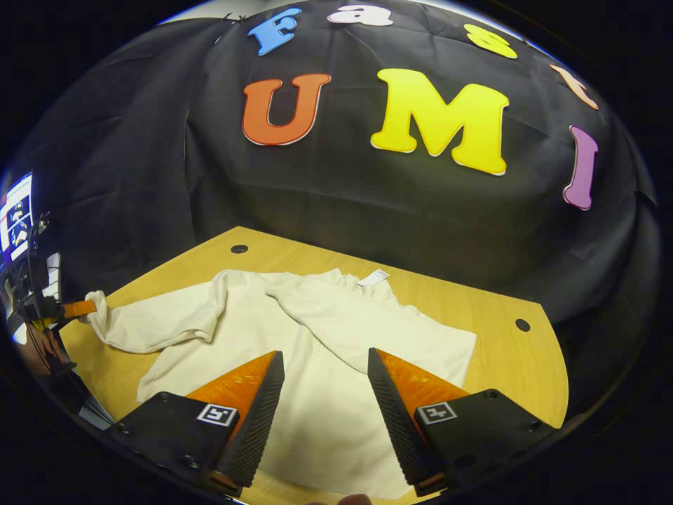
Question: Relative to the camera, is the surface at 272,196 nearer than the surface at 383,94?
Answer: No

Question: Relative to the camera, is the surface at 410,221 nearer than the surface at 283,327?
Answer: No

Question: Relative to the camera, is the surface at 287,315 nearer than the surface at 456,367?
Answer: No

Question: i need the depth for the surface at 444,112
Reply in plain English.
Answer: Around 439 millimeters.

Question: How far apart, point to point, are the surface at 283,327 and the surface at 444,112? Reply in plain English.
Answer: roughly 711 millimeters

